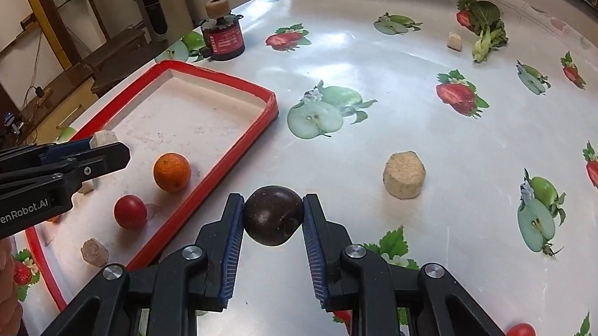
Operator: Is the dark purple round plum wider than 6 cm across? (Y/N)
Robot: N
Operator: is the dark purple round plum down or up from the red-rimmed white tray located at [204, 114] in the frame
Robot: down
Operator: If the robot picked up the dark purple round plum, would it need to carry it left or right to reach the red tomato located at [129, 209]?
Robot: left
Operator: In comparison to the dark purple round plum, how is the red-rimmed white tray located at [204, 114] placed relative to the camera: closer or farther?
Robot: farther
